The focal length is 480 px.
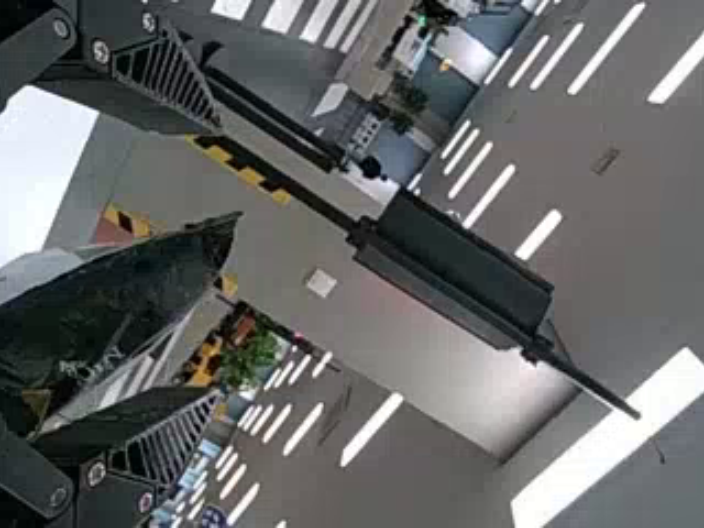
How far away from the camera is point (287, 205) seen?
2.318 metres

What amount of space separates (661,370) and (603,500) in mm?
639

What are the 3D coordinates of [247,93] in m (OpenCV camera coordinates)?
(-0.536, -0.887, 2.508)

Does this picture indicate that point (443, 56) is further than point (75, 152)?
Yes

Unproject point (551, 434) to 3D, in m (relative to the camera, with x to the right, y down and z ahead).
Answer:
(1.079, 0.925, 2.498)

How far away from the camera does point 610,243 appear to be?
10.136 ft

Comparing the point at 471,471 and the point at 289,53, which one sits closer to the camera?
the point at 471,471

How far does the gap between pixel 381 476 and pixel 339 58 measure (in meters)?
4.411

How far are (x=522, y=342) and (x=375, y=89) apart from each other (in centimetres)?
555.0

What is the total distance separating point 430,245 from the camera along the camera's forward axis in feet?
5.495

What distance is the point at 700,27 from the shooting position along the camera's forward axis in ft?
11.834

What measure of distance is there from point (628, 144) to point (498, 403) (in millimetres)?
2488

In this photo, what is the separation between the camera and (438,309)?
1760 millimetres

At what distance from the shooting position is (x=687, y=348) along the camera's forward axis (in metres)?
2.034

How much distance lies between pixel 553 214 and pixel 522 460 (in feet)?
7.632

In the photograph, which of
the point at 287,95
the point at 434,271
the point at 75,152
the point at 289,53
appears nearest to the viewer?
the point at 75,152

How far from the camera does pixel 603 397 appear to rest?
1676 mm

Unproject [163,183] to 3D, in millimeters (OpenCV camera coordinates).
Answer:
(-898, -387, 2356)

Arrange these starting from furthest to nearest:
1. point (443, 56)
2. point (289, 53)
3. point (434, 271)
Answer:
point (443, 56) → point (289, 53) → point (434, 271)

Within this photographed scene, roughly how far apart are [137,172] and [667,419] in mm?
2638

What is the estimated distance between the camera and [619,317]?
259.2cm

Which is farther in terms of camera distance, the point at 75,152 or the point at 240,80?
the point at 240,80

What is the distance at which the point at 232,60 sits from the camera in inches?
108.22
